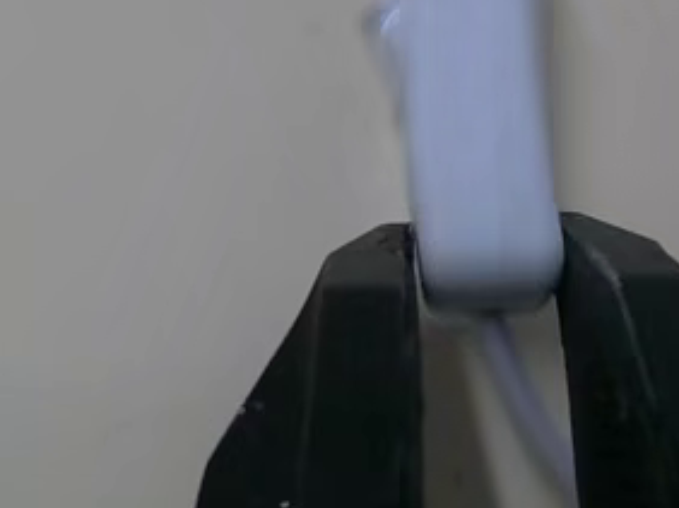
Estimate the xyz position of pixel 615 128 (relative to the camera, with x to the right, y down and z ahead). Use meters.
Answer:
(0.034, -0.015, 0.113)

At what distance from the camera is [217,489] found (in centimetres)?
6.9

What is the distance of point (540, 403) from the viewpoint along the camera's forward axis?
105mm

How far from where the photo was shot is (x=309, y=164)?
11.5cm

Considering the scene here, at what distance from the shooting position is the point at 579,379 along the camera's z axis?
8.2cm

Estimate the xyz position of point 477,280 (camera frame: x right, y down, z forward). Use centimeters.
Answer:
(1.3, 0.2, 8.8)

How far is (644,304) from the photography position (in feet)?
0.244

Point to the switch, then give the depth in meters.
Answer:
[477, 68], 0.092 meters

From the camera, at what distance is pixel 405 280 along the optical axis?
7.8cm

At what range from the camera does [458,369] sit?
0.351 feet

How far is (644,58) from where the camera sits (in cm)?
11.6
